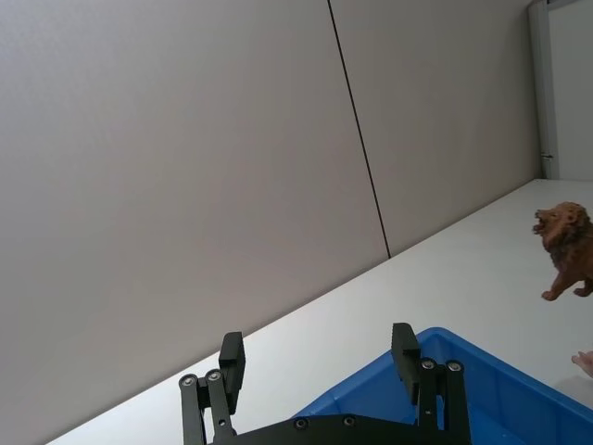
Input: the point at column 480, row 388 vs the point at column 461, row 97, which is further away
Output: point at column 461, row 97
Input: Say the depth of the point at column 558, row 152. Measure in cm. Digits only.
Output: 72.4
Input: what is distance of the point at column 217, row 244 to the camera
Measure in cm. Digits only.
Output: 51.4
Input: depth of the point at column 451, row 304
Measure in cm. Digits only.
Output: 48.9
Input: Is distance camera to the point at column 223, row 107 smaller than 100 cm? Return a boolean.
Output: true
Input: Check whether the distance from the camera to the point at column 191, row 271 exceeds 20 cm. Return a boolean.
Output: true
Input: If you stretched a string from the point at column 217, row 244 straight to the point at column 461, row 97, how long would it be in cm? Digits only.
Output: 51.4
